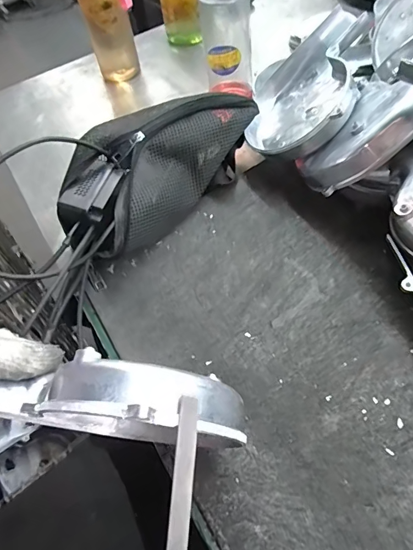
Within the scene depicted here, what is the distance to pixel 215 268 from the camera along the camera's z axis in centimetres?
42.6

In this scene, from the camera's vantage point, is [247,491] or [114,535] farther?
[114,535]

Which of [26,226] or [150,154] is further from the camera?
[26,226]

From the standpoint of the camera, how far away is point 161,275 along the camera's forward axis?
426 mm

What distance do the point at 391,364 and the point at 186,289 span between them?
0.662 feet

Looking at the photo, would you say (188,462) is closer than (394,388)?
Yes

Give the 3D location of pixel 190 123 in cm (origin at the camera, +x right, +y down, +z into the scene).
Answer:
(-1.9, -17.6, 44.1)

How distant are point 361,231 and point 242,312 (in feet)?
0.53

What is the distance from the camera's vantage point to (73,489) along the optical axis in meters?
0.42

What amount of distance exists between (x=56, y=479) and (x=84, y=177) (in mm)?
325

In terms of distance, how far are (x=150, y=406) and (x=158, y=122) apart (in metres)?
0.33

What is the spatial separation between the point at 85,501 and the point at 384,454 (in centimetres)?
28.4

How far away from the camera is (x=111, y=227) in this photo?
386 millimetres

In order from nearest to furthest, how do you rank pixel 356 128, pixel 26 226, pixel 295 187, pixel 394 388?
pixel 394 388
pixel 356 128
pixel 295 187
pixel 26 226

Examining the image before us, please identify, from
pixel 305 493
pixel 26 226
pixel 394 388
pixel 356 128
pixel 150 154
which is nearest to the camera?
pixel 305 493

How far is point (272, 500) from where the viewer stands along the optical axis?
12.15 inches

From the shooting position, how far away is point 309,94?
474 mm

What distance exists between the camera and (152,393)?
207 millimetres

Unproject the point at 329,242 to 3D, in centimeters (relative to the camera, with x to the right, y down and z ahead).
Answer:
(13.5, -3.8, 43.2)

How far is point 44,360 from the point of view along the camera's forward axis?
28.2cm

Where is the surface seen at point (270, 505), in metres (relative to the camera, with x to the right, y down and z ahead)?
(0.047, 0.168, 0.307)

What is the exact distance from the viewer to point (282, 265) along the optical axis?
0.42 meters

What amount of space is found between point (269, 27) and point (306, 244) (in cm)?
59.3
